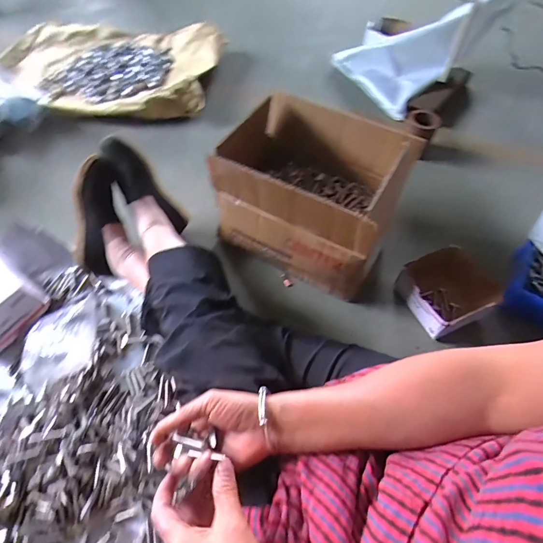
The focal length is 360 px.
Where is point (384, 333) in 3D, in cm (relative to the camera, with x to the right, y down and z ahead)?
(23.7, 13.0, 74.4)

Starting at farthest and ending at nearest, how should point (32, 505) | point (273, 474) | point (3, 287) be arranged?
1. point (3, 287)
2. point (32, 505)
3. point (273, 474)

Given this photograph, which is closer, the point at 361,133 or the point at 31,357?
the point at 31,357

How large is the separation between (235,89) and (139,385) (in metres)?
1.046

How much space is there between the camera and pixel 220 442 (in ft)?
1.216

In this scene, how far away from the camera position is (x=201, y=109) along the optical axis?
1083mm

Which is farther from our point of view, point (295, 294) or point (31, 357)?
point (295, 294)

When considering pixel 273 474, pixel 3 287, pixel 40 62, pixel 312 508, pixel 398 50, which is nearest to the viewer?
pixel 312 508

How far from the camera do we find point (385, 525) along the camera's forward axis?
0.277 m

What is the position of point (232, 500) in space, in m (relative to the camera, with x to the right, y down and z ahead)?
(-0.034, 0.199, 0.308)

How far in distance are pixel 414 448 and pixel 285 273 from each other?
517 millimetres

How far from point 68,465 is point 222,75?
3.903ft

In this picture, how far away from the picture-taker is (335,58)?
1.198m

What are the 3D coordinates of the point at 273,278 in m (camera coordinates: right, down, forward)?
(0.005, 0.017, 0.803)

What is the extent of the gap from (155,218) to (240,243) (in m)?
0.187

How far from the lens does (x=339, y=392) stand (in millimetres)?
359

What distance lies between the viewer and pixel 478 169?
102.2cm

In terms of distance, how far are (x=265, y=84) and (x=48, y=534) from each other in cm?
129.5

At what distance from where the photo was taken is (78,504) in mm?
561

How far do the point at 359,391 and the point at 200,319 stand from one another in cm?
23.4

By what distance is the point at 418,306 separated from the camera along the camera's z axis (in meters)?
0.728

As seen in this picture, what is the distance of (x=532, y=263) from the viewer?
75.9cm
